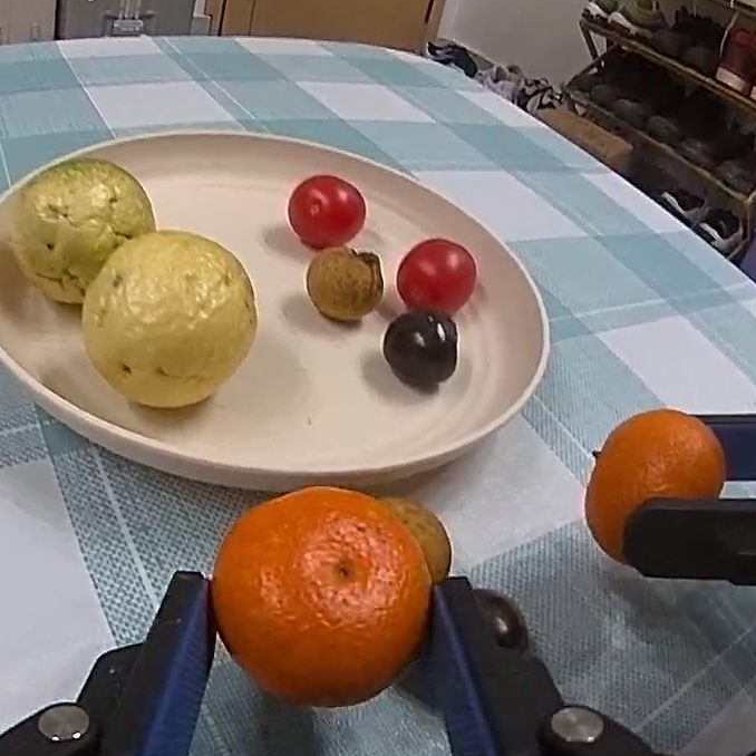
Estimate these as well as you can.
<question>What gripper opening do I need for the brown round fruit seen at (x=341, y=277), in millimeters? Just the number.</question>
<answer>29</answer>
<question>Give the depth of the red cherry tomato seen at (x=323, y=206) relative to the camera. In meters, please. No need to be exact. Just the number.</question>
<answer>0.29</answer>
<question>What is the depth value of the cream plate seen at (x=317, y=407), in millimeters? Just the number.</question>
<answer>228</answer>
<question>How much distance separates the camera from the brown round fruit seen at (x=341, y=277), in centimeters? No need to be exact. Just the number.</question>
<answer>25</answer>
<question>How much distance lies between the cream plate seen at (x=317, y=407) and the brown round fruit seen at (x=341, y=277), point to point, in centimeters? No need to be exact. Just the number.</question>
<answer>6</answer>
